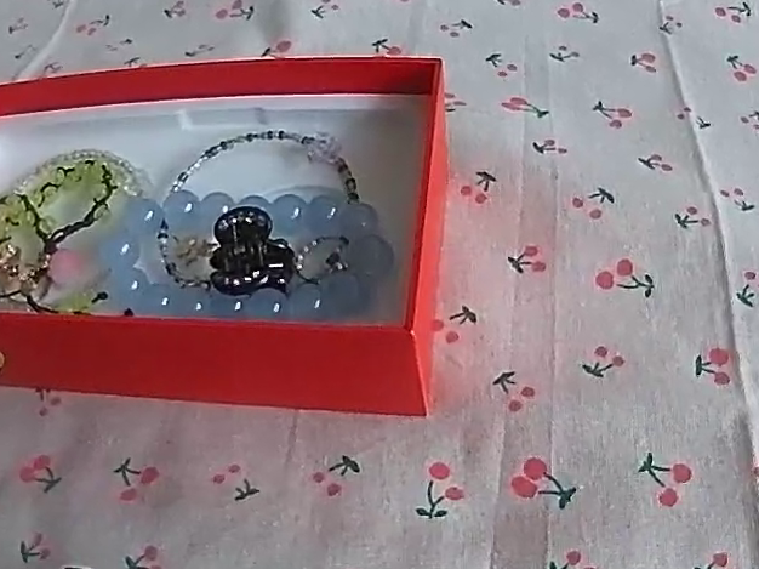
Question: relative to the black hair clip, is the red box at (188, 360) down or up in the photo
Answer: down

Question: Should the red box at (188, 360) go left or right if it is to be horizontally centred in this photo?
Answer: right

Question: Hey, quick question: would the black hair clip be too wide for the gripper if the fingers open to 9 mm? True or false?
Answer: true

